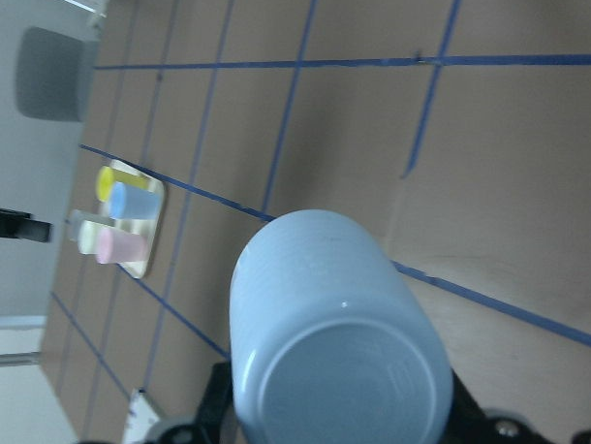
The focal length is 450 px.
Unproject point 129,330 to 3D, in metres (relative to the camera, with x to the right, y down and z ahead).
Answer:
(-0.372, 0.242, 1.011)

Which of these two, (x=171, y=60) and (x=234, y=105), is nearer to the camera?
(x=234, y=105)

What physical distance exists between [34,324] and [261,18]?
1272mm

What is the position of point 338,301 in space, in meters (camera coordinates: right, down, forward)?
(0.011, 0.019, 0.111)

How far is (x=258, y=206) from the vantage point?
2.376 ft

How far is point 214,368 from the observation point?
5.88 inches

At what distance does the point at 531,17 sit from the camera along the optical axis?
44.1 centimetres

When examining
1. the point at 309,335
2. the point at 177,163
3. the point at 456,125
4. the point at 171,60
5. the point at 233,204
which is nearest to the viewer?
the point at 309,335

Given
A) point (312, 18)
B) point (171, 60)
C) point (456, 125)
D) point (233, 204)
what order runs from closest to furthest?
1. point (456, 125)
2. point (312, 18)
3. point (233, 204)
4. point (171, 60)

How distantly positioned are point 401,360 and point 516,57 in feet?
1.427

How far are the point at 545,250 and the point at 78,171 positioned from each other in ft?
4.382

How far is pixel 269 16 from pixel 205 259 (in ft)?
1.423

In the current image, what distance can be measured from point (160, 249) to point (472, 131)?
2.244 ft

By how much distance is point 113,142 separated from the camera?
1.206m

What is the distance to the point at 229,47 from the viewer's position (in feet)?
2.755

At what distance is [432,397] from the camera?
117 mm

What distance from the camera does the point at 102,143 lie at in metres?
1.267

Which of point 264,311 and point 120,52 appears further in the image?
point 120,52

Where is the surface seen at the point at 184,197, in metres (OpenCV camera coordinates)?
(-0.221, -0.049, 0.899)

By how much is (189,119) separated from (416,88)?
1.739ft

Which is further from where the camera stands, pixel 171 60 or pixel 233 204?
pixel 171 60

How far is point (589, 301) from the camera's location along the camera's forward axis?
37.9 cm

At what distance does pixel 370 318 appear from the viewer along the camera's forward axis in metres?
0.111
